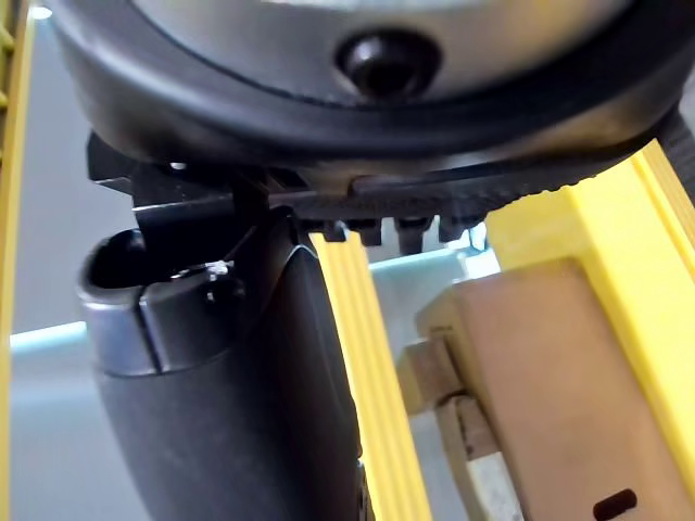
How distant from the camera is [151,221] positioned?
0.062 metres

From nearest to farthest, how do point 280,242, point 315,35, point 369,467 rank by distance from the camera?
point 315,35
point 280,242
point 369,467

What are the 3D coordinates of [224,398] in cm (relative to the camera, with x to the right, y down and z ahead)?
(-2.1, 2.2, 5.4)

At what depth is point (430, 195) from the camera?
0.226 feet

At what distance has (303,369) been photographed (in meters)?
0.067

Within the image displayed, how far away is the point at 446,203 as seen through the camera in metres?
0.072

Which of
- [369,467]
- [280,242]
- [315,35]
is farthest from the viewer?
[369,467]

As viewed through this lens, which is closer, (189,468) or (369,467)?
(189,468)

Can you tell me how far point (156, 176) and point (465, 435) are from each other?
0.571m

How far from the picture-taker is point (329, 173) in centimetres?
6.0

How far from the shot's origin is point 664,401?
56.5cm

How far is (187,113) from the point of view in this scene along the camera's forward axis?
51mm

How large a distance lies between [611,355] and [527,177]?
0.723 meters

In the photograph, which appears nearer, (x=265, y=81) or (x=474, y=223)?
(x=265, y=81)

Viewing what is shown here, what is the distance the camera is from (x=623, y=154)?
0.201 ft

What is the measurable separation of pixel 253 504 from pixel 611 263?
73.8 centimetres

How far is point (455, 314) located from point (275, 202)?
0.532 meters

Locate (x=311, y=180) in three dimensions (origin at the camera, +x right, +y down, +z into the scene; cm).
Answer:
(-0.8, -1.6, 6.4)

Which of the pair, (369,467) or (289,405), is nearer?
(289,405)

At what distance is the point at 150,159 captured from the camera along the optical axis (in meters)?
0.064

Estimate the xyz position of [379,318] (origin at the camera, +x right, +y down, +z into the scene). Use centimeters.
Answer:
(2.7, 5.6, 34.0)
